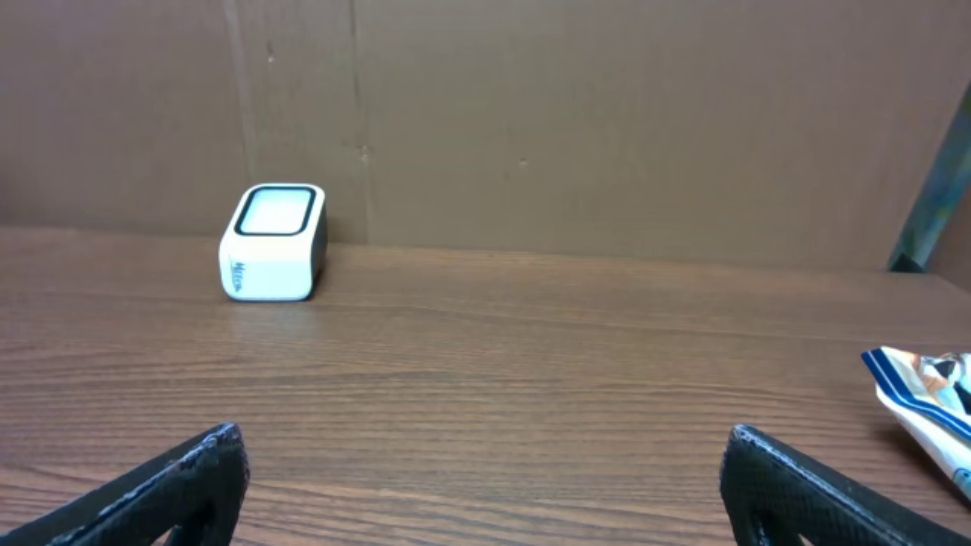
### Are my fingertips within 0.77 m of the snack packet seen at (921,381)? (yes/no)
Yes.

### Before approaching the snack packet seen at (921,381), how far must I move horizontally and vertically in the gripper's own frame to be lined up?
Right: 0.294 m; down: 0.132 m.

